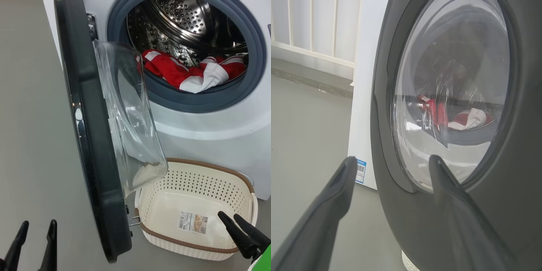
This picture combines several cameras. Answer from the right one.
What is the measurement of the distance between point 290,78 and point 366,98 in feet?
3.35

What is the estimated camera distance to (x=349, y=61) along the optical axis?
1.19 m

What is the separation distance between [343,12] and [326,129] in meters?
0.72

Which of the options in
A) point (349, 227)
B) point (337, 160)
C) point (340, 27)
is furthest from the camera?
point (340, 27)

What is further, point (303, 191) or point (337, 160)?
point (337, 160)

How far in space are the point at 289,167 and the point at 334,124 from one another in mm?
366

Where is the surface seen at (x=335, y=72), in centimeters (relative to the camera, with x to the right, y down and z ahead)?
(-50.7, -45.6, 130.6)

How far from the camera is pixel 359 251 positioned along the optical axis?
0.49 m

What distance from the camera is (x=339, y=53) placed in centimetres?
119.5

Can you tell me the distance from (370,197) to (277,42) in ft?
4.24

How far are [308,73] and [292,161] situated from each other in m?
0.82

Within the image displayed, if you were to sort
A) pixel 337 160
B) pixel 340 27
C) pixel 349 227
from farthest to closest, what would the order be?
pixel 340 27 → pixel 337 160 → pixel 349 227

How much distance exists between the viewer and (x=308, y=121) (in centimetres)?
90.3

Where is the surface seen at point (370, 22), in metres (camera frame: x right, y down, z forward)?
(-0.082, -0.258, 0.424)

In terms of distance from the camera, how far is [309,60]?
1296mm

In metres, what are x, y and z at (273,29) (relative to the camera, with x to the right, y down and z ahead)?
(-0.908, -0.729, 1.192)

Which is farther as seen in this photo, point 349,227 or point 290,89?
point 290,89

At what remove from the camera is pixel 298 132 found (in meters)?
0.81

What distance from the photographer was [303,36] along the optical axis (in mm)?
1186

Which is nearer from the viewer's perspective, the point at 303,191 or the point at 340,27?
the point at 303,191

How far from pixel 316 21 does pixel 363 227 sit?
48.63 inches

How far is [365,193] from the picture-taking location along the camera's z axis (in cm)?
65.9

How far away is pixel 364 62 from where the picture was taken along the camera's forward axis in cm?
46.4
